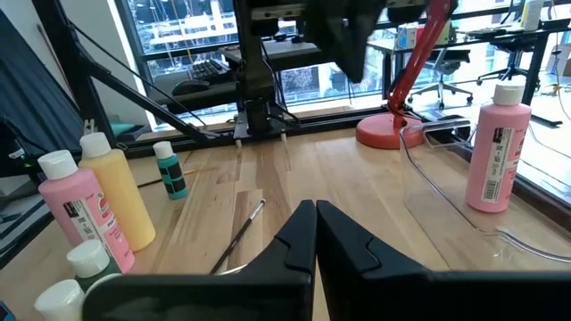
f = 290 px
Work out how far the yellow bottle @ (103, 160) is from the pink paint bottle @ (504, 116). 46.5 cm
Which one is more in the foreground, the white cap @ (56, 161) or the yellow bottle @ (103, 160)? the white cap
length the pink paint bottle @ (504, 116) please 16.6 cm
